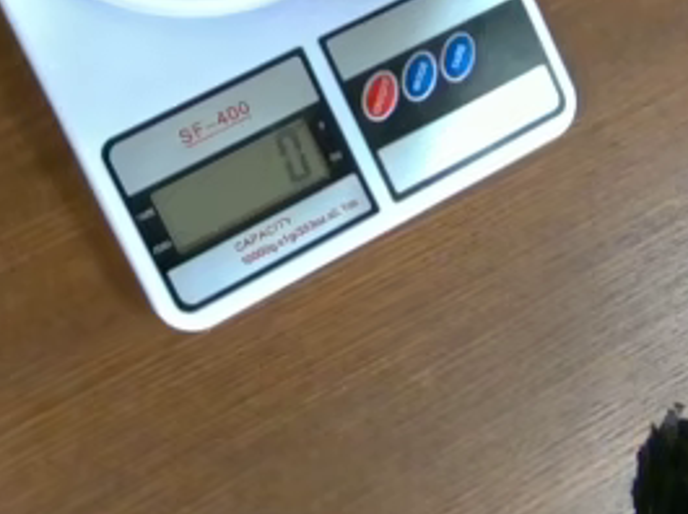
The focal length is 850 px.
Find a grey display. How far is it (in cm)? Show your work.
Position in the image: (250, 180)
Endpoints: (167, 225), (318, 145)
Size in pixels = sqrt((318 - 167)**2 + (225 - 145)**2) = 171 px
Real size ~ 5.1 cm
Distance from the camera = focal length * real size / size in pixels = 850 * 5.1 / 171 = 25.4 cm
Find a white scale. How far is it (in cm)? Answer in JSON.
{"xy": [279, 123], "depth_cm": 25.4}
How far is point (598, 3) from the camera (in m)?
0.299
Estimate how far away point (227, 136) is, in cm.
25.1
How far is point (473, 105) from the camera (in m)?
0.268
